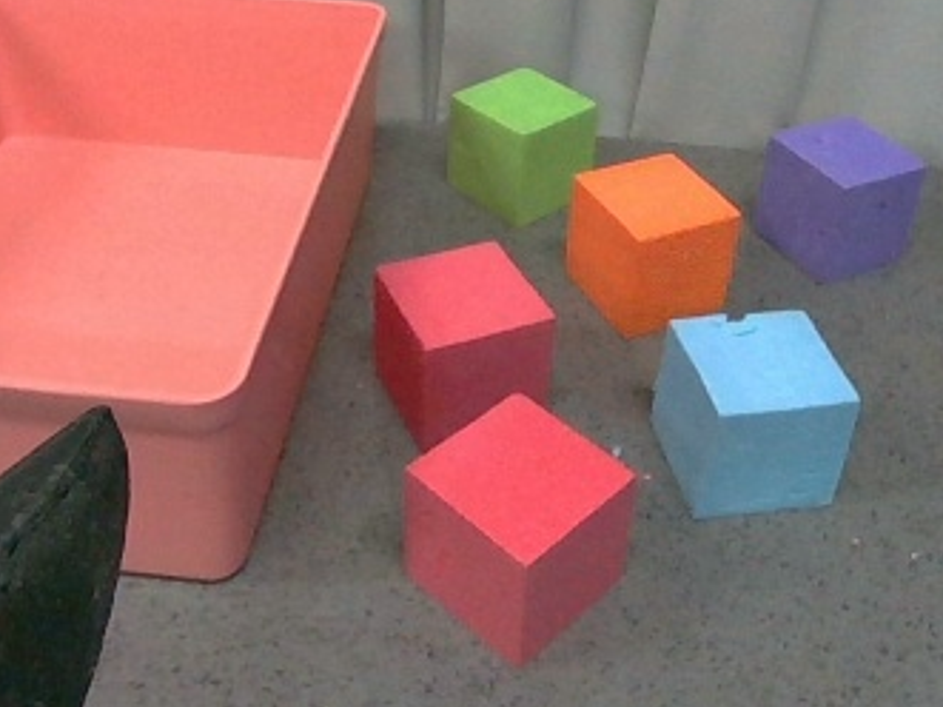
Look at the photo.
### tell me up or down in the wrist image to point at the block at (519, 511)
down

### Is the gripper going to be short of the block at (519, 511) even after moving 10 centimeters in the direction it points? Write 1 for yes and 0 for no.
1

